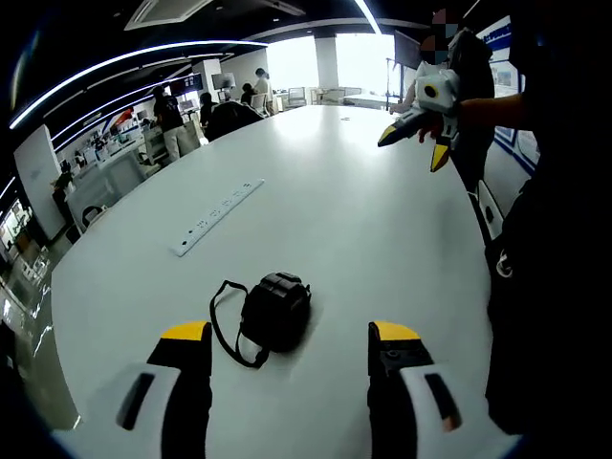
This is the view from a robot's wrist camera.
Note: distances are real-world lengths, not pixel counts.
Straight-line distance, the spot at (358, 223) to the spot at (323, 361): 260 mm.
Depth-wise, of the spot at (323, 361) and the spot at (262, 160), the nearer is the spot at (323, 361).
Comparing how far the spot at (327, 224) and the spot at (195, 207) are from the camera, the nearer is the spot at (327, 224).
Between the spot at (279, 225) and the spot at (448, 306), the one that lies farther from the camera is the spot at (279, 225).
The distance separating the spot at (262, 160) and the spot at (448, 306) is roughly 662 mm.
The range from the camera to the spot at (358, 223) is 380 mm.
